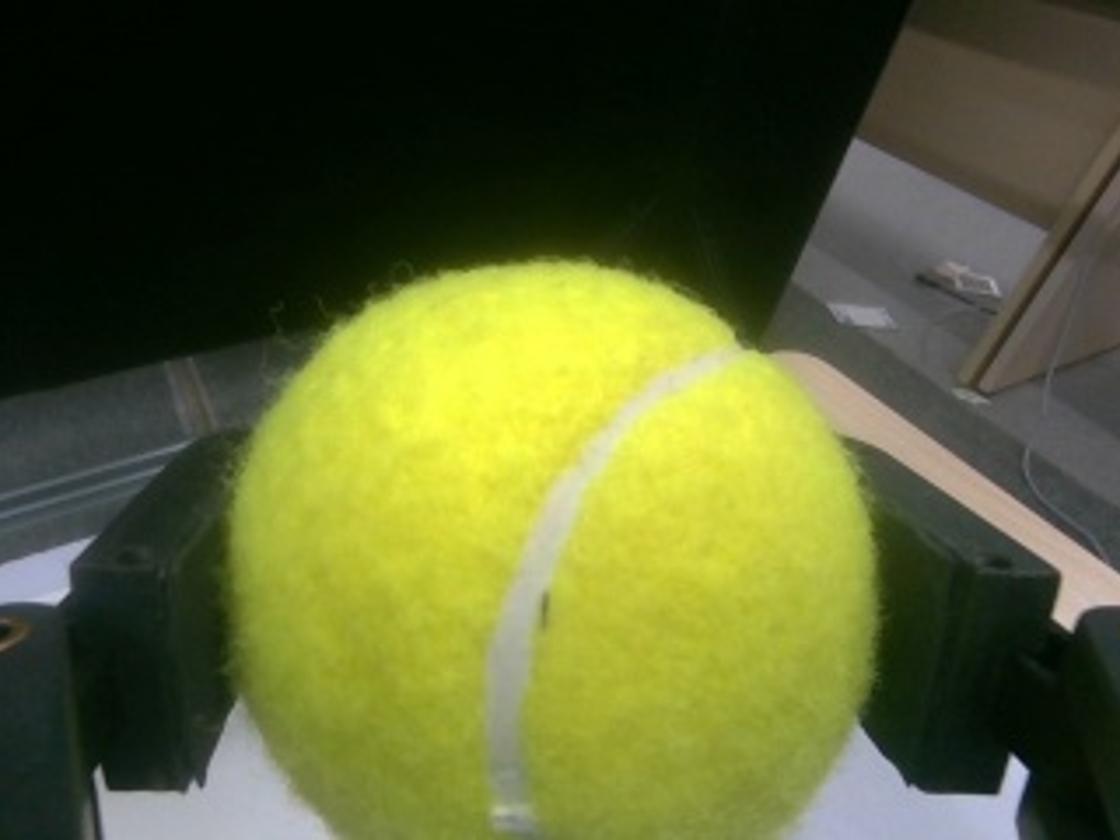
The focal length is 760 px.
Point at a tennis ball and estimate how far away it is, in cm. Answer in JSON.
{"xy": [554, 586], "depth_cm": 6.2}
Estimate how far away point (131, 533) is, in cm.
7.3
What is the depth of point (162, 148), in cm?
106.4
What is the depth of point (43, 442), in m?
1.256
